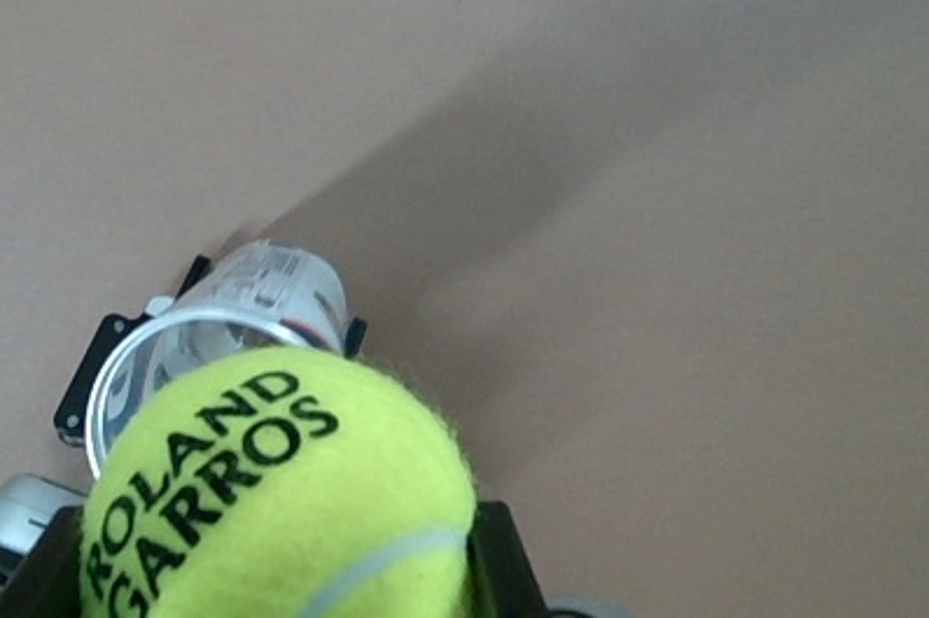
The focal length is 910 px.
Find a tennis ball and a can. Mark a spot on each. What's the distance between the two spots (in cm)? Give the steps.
Tennis ball: pixel (276, 516), depth: about 12.0 cm
Can: pixel (302, 290), depth: about 33.5 cm
Difference across the image: about 1.3 cm
Depth difference = 33.5 - 12.0 = 21.5 cm
Distance = sqrt(difference across the image^2 + depth difference^2) = sqrt(1.3^2 + 21.5^2) = 21.5 cm
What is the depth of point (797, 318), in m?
0.456
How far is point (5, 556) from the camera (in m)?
0.383
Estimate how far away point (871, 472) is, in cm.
46.7
